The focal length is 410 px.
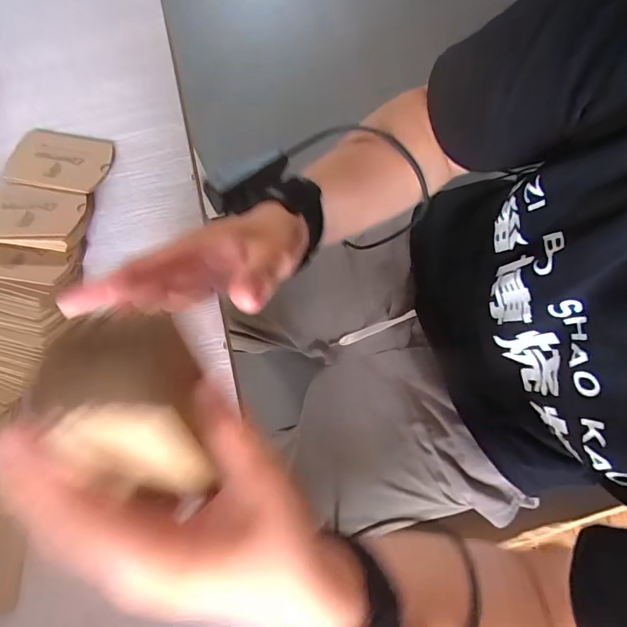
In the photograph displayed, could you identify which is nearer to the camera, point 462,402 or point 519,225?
point 519,225

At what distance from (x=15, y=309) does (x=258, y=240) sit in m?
0.227

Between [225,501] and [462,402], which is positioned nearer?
[225,501]

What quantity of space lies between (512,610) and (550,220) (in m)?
0.268

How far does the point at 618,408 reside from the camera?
0.899 ft

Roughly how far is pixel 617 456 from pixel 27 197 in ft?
1.620

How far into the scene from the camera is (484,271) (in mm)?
499

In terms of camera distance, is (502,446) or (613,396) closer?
(613,396)

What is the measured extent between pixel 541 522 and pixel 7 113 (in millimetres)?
795

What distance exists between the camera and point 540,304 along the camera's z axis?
307 mm

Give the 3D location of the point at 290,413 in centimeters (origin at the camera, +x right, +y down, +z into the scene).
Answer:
(-4.7, 19.3, 79.4)

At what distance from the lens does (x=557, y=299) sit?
29.4 cm

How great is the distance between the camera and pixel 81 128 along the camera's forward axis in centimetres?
37.6

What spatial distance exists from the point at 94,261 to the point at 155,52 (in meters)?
0.220

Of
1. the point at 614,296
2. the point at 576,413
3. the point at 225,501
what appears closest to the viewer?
the point at 225,501

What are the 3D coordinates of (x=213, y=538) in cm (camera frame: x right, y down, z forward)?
(-4.4, 9.8, 17.9)

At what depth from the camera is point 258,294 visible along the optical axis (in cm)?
22.0

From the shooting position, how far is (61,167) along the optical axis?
0.356 metres

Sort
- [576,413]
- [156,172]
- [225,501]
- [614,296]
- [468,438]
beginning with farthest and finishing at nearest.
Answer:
[468,438]
[156,172]
[576,413]
[614,296]
[225,501]

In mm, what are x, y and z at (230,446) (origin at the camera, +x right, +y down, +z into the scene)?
(-40, 63, 195)

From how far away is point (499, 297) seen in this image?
36.4 centimetres

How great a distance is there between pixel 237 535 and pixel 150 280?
0.150 m

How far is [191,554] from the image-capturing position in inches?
6.80
